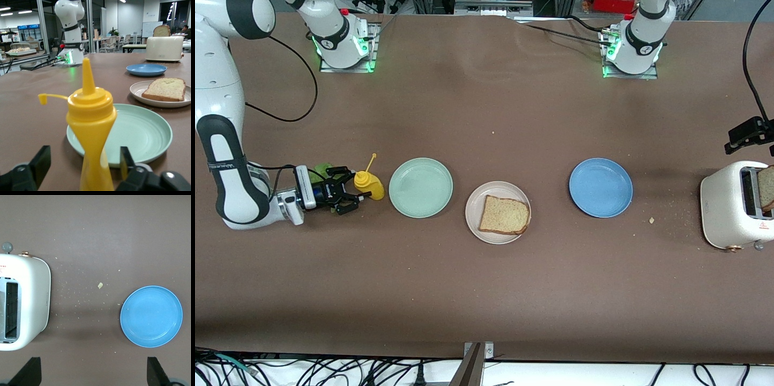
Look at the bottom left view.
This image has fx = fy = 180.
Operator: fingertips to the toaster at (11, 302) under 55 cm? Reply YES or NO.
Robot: YES
